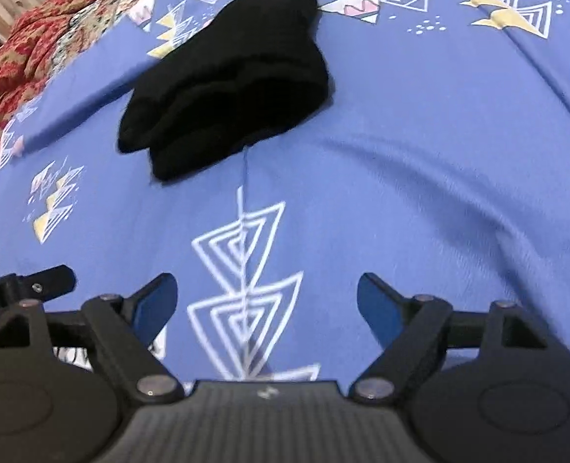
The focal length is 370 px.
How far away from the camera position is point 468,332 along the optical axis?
0.086m

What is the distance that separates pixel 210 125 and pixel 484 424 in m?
0.274

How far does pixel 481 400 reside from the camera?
5.1 cm

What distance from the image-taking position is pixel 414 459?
4.2 cm

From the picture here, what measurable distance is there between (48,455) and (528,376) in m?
0.081

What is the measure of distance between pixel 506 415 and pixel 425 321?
39mm

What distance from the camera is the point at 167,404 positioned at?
0.182 feet

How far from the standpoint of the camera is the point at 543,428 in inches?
1.69

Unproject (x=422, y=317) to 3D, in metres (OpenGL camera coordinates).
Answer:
(0.035, -0.022, -0.087)

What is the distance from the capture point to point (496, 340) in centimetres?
7.2

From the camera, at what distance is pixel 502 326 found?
3.06 inches

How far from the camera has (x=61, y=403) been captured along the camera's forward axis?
4.9 cm

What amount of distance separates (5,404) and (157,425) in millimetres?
29

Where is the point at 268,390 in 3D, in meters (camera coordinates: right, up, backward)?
(-0.003, -0.027, -0.059)

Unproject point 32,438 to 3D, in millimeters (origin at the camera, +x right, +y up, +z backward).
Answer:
(-39, -33, -41)

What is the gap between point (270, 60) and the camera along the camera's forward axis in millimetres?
256
